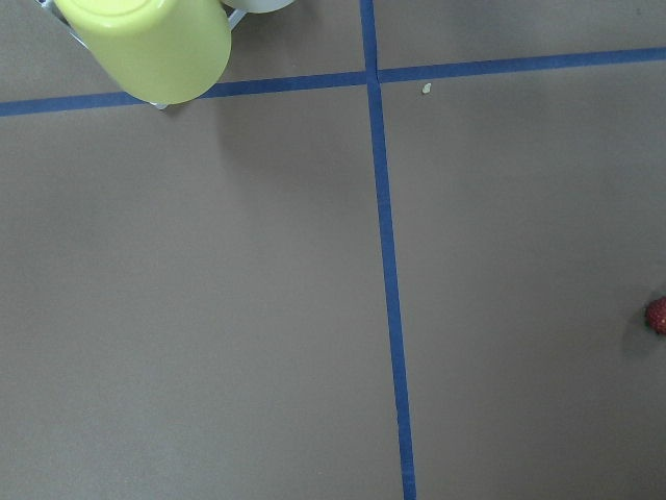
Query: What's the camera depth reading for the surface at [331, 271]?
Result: 14.4 in
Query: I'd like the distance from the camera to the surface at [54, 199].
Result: 14.0 in
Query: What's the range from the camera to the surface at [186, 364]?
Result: 14.4 in
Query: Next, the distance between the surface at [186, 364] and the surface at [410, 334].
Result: 6.7 in
